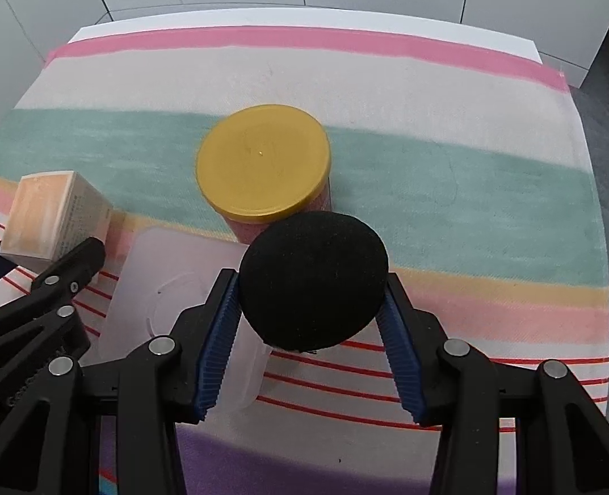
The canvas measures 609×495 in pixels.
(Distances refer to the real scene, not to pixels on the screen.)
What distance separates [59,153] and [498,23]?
1.017 metres

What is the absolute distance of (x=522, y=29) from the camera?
2.223 feet

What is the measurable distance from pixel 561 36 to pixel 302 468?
1083 millimetres

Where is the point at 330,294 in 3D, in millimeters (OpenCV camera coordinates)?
(8, 15, 110)

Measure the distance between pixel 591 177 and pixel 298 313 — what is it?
0.723 feet

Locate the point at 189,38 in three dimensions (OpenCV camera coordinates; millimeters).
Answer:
(-110, -191, 270)

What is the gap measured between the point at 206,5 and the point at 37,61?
0.669 metres

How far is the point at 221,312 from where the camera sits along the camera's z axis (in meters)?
0.098

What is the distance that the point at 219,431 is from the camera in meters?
0.153

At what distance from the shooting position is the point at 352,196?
193 millimetres

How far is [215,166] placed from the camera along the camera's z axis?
137mm

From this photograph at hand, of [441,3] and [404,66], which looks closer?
[404,66]

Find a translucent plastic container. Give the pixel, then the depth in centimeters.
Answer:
(166, 280), 15.9 centimeters

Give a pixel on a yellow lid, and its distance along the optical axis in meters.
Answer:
(263, 159), 0.135 meters

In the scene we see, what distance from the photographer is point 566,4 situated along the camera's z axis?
53.7 cm

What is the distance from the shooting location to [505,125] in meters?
0.200

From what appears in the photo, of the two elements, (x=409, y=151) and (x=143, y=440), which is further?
(x=409, y=151)

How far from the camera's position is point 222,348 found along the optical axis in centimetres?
9.4
